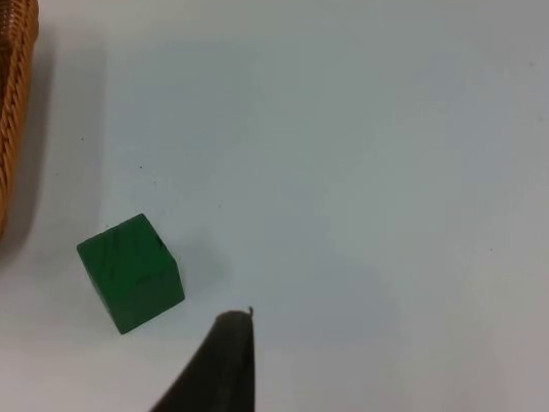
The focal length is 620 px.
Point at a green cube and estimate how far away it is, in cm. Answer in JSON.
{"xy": [132, 269], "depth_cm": 39.8}
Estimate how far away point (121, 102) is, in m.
0.568
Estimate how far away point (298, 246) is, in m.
0.466
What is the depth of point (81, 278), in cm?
45.2
